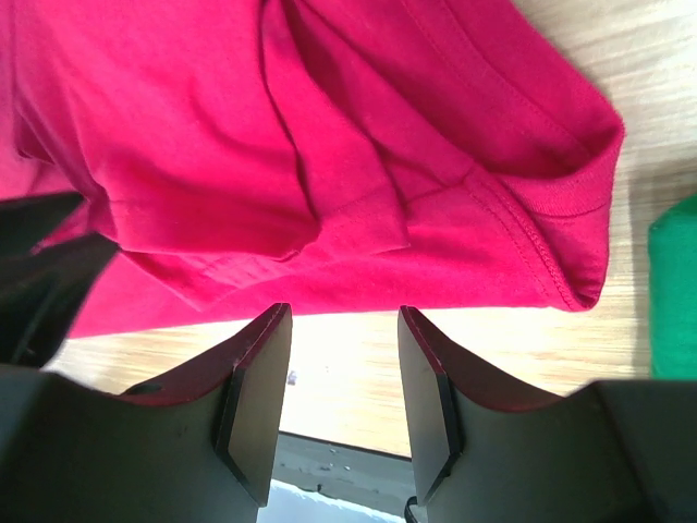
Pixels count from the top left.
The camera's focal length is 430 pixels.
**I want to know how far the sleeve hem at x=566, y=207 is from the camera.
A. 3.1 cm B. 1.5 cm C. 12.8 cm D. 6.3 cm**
C

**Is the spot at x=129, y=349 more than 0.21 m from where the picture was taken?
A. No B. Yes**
B

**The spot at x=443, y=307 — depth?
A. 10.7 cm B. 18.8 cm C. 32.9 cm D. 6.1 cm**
B

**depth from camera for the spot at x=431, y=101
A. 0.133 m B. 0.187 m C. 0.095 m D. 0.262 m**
A

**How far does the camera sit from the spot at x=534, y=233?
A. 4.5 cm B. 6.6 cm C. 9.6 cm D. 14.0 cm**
D

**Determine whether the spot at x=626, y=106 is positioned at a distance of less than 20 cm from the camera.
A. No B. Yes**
B

